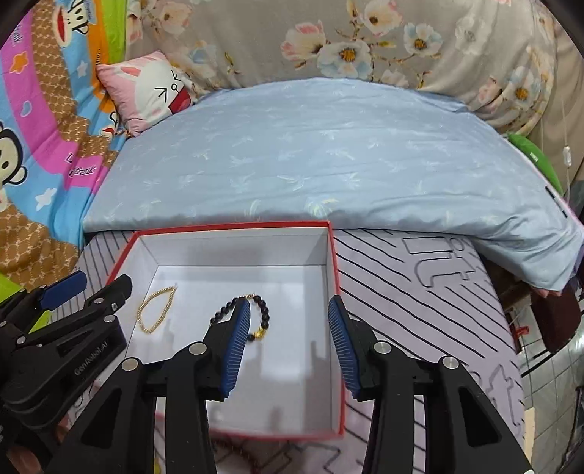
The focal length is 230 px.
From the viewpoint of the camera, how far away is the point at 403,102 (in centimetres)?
67.4

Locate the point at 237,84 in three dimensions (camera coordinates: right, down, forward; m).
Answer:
(-0.231, -0.658, 0.838)

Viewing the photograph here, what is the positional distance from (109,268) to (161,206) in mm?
131

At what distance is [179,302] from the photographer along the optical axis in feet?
0.783

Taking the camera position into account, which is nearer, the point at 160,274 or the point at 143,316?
the point at 143,316

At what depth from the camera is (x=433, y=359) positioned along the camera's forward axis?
0.170 m

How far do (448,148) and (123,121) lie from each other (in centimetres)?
99.7

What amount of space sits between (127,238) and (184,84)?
819 millimetres

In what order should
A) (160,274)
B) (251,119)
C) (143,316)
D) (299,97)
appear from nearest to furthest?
(143,316), (160,274), (251,119), (299,97)

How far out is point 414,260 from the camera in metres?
0.255

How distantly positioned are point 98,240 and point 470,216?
0.618 m

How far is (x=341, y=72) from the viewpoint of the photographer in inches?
30.55

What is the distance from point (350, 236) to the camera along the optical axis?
0.288m

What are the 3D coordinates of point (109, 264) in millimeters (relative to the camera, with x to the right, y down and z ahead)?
(-286, 40, 285)

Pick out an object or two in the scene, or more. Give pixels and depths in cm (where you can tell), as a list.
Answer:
- gold chain bracelet [157, 310]
- red-rimmed white box [331, 266]: 20.1 cm
- dark red bead string [246, 457]
- dark bead bracelet [264, 313]

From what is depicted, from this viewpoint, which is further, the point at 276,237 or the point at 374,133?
the point at 374,133

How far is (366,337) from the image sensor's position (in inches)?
3.27

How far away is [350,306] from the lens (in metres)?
0.223
